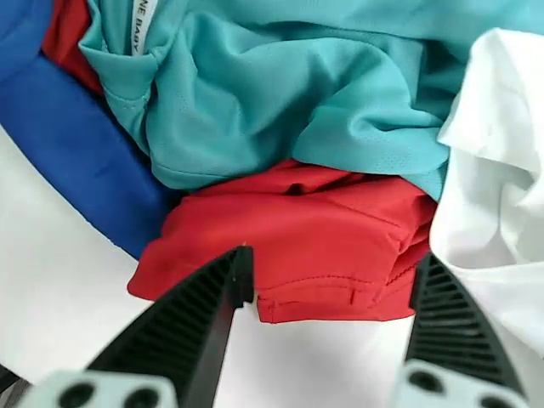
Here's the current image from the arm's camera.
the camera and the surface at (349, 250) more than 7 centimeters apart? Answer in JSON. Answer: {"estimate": true}
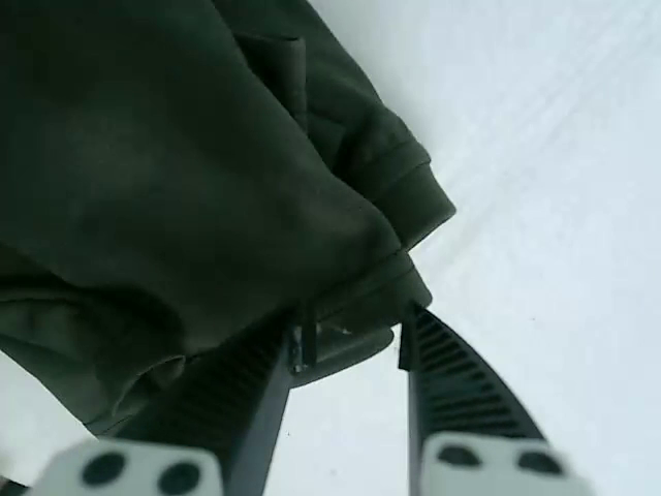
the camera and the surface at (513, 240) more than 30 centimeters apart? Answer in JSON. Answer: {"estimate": false}
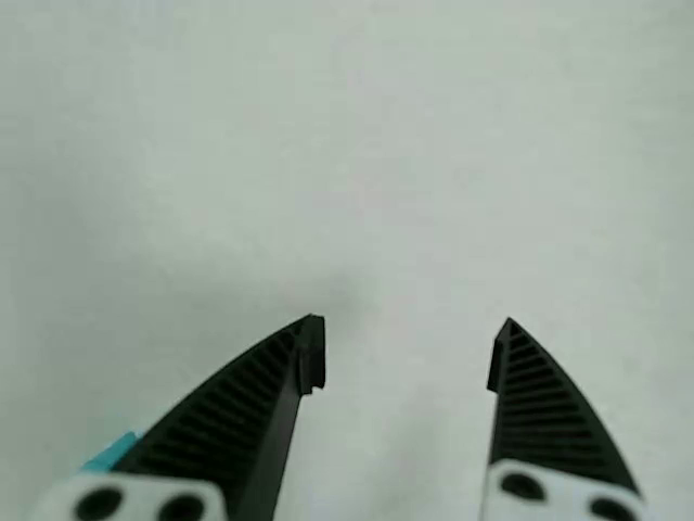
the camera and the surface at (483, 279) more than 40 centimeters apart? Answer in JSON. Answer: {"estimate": false}
